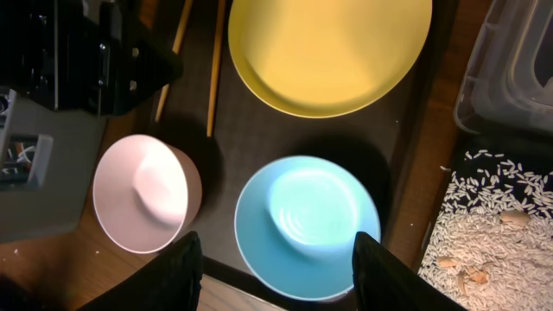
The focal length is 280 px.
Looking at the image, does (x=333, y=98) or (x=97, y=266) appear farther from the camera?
(x=97, y=266)

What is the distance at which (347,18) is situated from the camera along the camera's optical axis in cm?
26.6

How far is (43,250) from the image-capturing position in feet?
1.271

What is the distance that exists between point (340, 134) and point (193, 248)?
206 mm

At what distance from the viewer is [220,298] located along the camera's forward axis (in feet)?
1.007

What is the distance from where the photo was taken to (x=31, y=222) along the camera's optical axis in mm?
312

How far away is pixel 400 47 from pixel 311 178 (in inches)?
5.60

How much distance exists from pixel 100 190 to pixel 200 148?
11.7 cm

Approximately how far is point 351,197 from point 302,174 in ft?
0.157

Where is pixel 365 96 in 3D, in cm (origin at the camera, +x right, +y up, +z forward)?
(8.4, 5.3, 25.7)

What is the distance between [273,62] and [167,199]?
0.195m

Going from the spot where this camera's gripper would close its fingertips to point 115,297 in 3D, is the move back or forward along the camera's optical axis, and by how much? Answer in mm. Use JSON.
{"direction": "back", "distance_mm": 35}

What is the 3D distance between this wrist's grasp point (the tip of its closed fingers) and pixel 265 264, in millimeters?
173

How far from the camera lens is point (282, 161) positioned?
24.6 centimetres

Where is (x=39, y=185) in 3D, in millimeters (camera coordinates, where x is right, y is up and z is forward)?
(-260, -35, 308)

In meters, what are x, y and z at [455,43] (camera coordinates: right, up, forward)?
(0.159, 0.097, 0.243)

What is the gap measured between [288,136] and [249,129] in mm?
43

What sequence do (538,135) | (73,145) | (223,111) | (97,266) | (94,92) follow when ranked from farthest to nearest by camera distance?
(97,266)
(73,145)
(223,111)
(538,135)
(94,92)

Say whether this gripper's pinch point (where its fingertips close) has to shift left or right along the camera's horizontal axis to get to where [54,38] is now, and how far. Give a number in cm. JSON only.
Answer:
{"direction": "left", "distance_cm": 12.1}

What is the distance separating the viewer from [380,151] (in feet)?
0.849

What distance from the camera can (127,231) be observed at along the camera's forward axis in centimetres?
30.2

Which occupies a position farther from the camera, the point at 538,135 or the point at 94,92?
the point at 538,135

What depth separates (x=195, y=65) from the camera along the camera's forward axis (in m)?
0.317

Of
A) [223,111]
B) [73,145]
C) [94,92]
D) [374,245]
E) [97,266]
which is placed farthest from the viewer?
[97,266]

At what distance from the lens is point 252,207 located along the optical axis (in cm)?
26.2

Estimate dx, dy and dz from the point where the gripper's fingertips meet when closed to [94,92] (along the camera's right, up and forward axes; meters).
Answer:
(-0.112, 0.073, 0.079)

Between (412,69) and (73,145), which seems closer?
(412,69)
